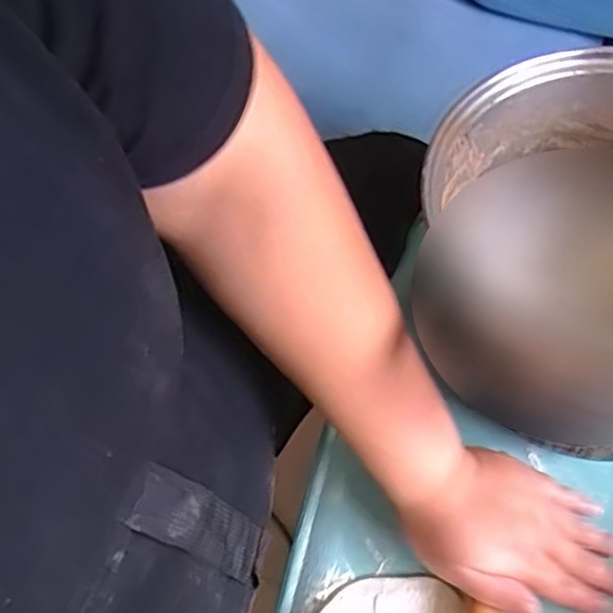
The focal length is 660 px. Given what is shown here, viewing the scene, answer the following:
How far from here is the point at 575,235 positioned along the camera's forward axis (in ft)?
1.769

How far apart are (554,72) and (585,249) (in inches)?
6.41

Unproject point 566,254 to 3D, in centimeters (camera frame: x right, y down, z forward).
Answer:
(22.9, -4.5, 55.2)

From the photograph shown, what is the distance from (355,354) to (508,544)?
0.144 metres

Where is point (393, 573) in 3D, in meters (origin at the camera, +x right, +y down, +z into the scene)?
(0.055, 0.171, 0.400)

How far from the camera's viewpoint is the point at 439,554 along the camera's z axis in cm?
35.8

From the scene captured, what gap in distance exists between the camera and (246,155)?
308mm

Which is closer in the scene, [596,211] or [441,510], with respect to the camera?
[441,510]

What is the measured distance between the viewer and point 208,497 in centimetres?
31.5

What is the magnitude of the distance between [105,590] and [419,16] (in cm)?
82.0

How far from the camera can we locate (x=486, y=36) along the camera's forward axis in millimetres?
829

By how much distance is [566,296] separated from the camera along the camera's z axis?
0.564 meters

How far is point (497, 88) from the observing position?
430mm

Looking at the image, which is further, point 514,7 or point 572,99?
point 514,7

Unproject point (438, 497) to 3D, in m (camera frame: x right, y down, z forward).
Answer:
(0.076, 0.110, 0.360)

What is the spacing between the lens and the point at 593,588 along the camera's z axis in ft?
1.204

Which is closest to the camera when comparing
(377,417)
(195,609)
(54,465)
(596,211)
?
(54,465)

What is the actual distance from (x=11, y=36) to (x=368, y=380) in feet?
0.708

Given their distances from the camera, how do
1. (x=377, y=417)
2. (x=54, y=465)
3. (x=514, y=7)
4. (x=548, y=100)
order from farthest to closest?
(x=514, y=7) > (x=548, y=100) > (x=377, y=417) > (x=54, y=465)

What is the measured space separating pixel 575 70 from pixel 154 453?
369 millimetres

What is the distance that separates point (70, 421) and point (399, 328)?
18.6 centimetres

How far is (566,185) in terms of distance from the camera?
51.9cm

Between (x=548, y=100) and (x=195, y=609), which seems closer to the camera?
(x=195, y=609)
